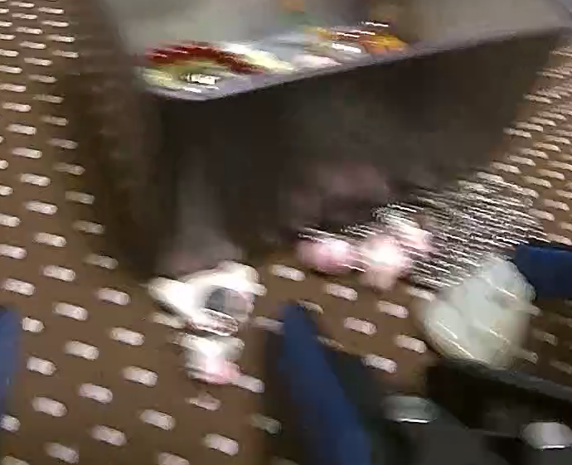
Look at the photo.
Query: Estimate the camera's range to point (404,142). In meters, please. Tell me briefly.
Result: Point (404,142) is at a depth of 0.137 meters.
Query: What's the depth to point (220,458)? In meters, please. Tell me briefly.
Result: Point (220,458) is at a depth of 0.114 meters.
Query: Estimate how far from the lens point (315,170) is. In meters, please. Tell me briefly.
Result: The distance between the lens and point (315,170) is 0.127 meters.
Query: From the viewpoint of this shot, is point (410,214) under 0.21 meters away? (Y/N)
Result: Y
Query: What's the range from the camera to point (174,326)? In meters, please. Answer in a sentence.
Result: From the viewpoint of this photo, point (174,326) is 0.131 meters away.
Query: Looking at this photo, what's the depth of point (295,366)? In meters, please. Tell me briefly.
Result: The camera's distance to point (295,366) comes out to 0.103 meters.
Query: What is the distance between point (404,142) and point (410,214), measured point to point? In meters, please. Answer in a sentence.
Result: Measured point to point, point (404,142) and point (410,214) are 0.031 meters apart.
